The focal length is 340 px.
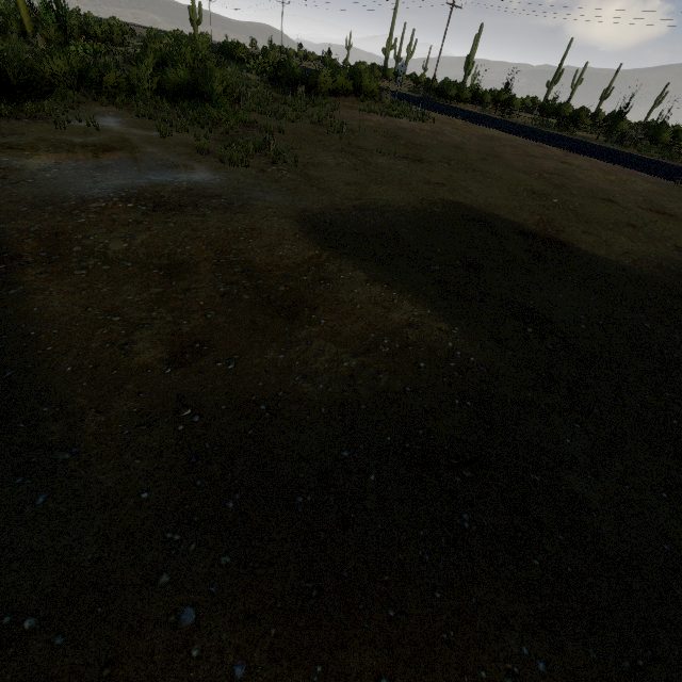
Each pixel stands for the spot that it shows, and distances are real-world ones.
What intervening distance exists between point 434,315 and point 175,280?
12.1 feet

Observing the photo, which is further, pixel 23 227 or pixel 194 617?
pixel 23 227

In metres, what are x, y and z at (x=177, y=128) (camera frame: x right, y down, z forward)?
(-5.92, -7.69, 12.34)

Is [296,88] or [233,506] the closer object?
[233,506]

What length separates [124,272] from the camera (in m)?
4.78

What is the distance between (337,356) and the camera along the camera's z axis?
395 centimetres

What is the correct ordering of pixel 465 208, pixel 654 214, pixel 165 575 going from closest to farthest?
pixel 165 575 < pixel 465 208 < pixel 654 214

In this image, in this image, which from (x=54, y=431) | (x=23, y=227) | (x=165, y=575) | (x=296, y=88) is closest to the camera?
(x=165, y=575)

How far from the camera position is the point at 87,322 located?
389cm

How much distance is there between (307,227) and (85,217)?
379cm

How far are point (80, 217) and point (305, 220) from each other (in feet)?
12.7

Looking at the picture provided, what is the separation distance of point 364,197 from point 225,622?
871 cm

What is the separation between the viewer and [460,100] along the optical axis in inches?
1435

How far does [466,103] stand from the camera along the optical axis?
120 ft

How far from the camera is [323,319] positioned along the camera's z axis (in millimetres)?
4477

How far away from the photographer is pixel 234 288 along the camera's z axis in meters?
4.75

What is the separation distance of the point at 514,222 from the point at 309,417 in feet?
27.0

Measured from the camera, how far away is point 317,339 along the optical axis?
4148mm

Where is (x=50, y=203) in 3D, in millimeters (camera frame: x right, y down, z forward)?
(-5212, -2477, 6121)

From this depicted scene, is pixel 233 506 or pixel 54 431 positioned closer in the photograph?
pixel 233 506

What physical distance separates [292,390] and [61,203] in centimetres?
604

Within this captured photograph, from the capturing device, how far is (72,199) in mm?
6297

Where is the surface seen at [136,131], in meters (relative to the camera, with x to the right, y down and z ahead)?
(-6.70, -6.87, 11.20)
